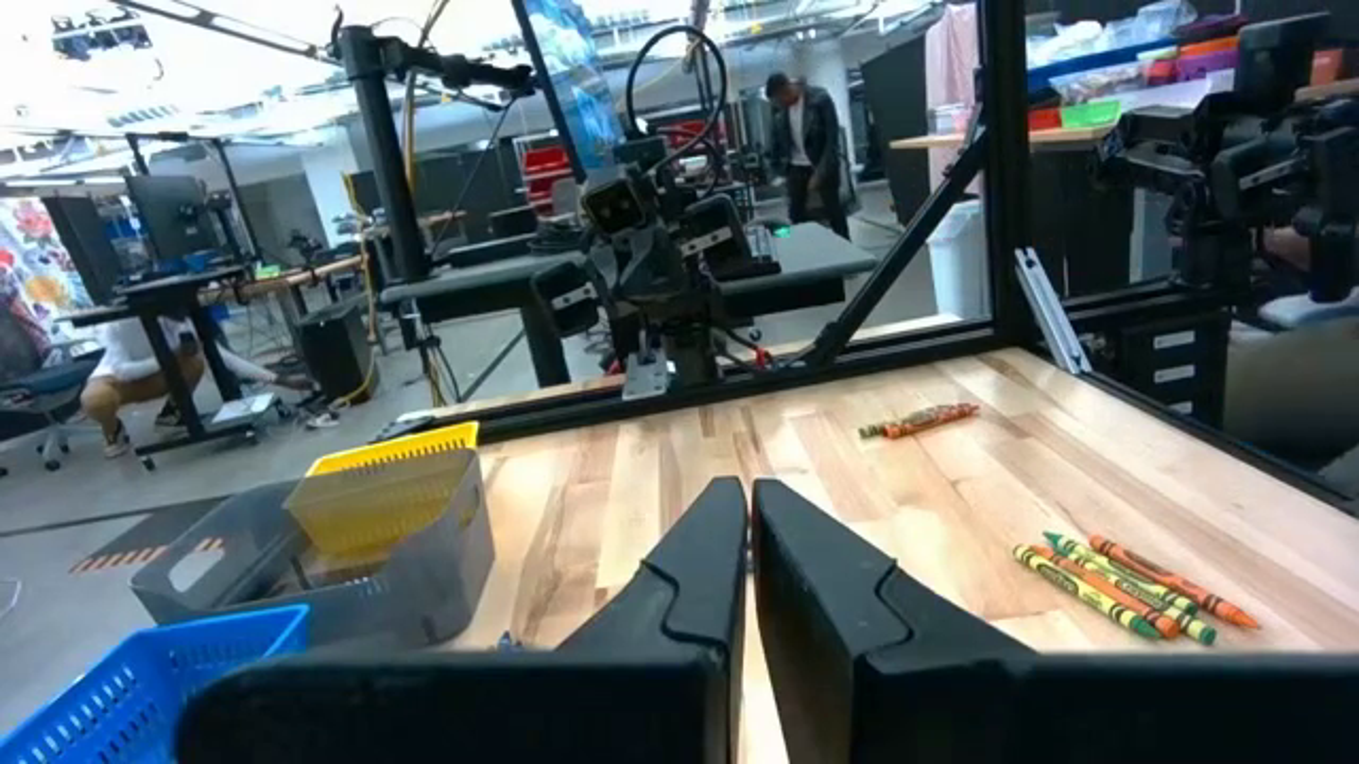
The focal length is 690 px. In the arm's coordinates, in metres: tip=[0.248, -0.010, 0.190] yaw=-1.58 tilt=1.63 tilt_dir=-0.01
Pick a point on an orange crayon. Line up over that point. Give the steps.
Orange crayon: at (1154, 616)
Spot straight below the gripper: below the image
Error right in the image ≈ 0.188 m
Error up in the image ≈ 0.192 m
Image right, in the arm's axes = (cos(yaw), sin(yaw)) = (cos(-1.58), sin(-1.58)) = (-0.009, -1.000)
Image up, in the arm's axes = (-sin(yaw), cos(yaw)) = (1.000, -0.009)
Move = error right · image right + error up · image up = 0.188 · (-0.009, -1.000) + 0.192 · (1.000, -0.009) = (0.190, -0.190) m
New position = tip + move = (0.248, -0.010) + (0.190, -0.190) = (0.438, -0.200) m
Length of the move = √(0.190² + (-0.190)²) = 0.269 m
Lined up to begin with (within 0.02 m)? 0.269 ≥ 0.02, so no
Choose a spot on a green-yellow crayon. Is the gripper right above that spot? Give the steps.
Green-yellow crayon: at (1069, 548)
Spot straight below the gripper: below the image
Error right in the image ≈ 0.181 m
Error up in the image ≈ 0.258 m
Image right, in the arm's axes = (cos(yaw), sin(yaw)) = (cos(-1.58), sin(-1.58)) = (-0.009, -1.000)
Image up, in the arm's axes = (-sin(yaw), cos(yaw)) = (1.000, -0.009)
Move = error right · image right + error up · image up = 0.181 · (-0.009, -1.000) + 0.258 · (1.000, -0.009) = (0.256, -0.183) m
New position = tip + move = (0.248, -0.010) + (0.256, -0.183) = (0.504, -0.193) m
Length of the move = √(0.256² + (-0.183)²) = 0.315 m
Lined up (within 0.02 m)? 0.315 ≥ 0.02, so no
